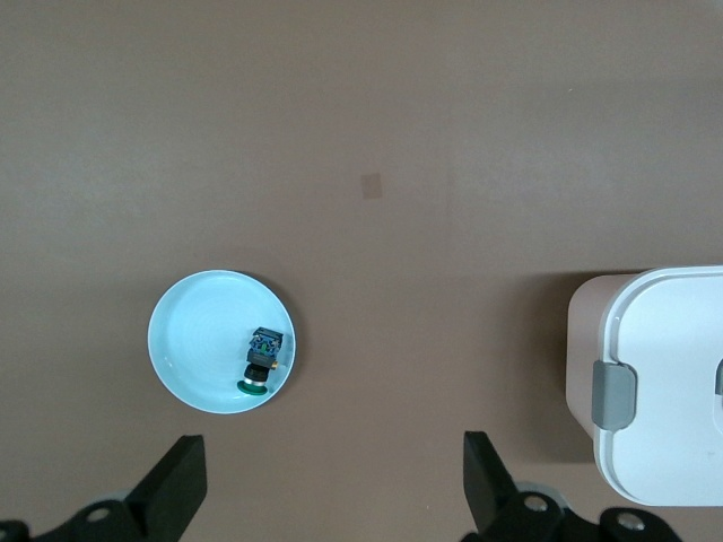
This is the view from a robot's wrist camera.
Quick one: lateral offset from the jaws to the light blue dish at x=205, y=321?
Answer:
left by 19.5cm
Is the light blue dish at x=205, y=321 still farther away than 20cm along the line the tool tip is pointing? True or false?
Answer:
true
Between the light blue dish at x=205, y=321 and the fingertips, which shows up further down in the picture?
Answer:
the fingertips
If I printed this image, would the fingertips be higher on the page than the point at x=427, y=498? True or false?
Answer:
true
